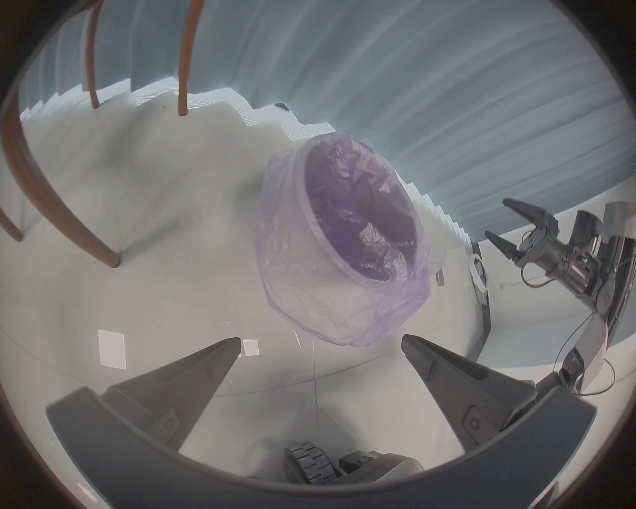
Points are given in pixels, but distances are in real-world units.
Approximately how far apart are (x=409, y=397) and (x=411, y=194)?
0.99 m

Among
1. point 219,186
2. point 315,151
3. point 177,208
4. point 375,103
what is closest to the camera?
point 315,151

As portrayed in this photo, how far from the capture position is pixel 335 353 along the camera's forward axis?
1.260 ft

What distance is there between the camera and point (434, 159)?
63.3 centimetres

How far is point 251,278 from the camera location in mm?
333

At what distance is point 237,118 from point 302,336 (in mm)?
626

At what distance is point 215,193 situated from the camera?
1.078 ft

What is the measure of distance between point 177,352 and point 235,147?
477 mm

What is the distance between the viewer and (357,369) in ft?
1.33

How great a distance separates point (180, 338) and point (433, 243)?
1.15 m

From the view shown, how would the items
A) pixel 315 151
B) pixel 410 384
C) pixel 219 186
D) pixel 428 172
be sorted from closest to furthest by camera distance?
pixel 315 151 < pixel 219 186 < pixel 410 384 < pixel 428 172

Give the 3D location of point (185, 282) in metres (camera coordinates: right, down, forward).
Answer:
(-0.241, 0.050, 0.261)

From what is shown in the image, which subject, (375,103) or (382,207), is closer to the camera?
(382,207)

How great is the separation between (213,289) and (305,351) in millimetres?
231

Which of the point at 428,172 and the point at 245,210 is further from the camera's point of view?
the point at 428,172

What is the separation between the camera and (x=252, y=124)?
0.42 meters

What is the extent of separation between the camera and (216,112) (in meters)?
0.36

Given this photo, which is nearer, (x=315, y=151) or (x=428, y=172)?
(x=315, y=151)

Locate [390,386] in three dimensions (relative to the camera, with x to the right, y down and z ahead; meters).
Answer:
(0.239, 0.433, 0.451)

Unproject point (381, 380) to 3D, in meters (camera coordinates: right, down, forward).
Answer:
(0.198, 0.387, 0.439)

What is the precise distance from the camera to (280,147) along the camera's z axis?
45.5 cm

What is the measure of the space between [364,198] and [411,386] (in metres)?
0.71

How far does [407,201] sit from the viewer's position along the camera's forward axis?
25.8 cm
